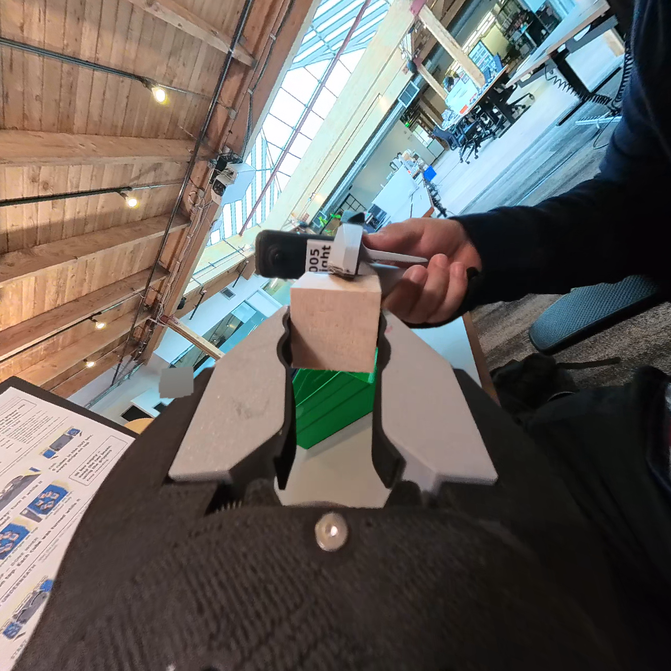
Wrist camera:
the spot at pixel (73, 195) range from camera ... 2.883 m
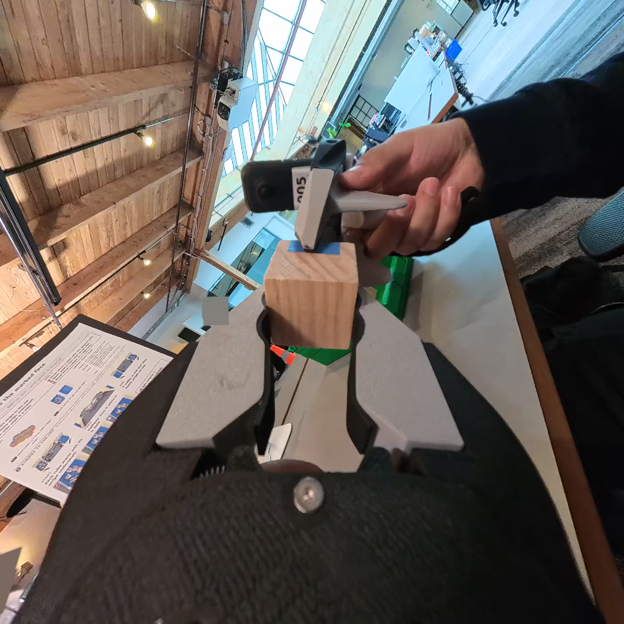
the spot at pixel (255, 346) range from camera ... 0.091 m
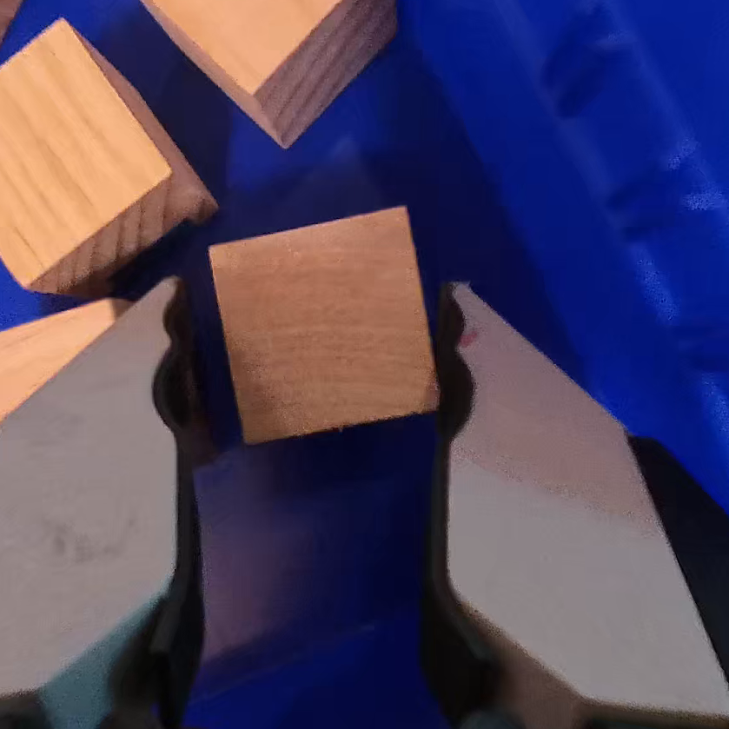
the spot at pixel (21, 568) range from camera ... 0.072 m
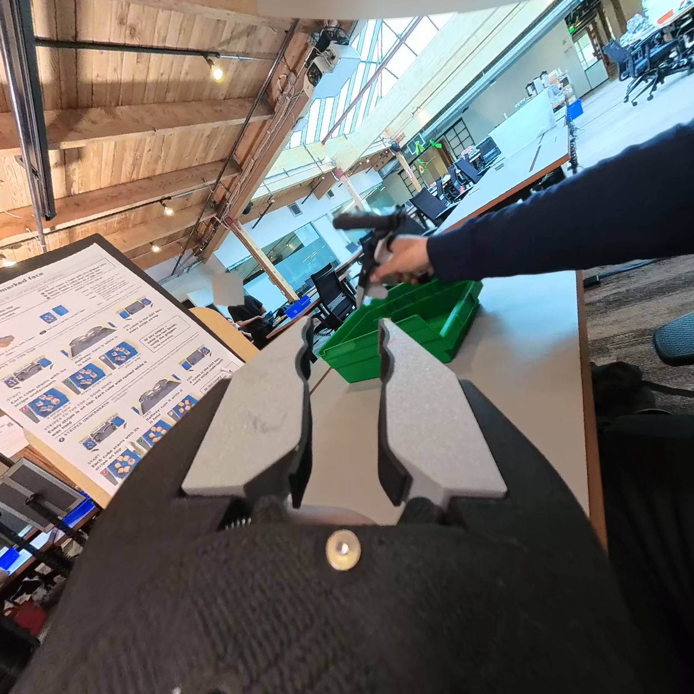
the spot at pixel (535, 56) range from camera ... 4.977 m
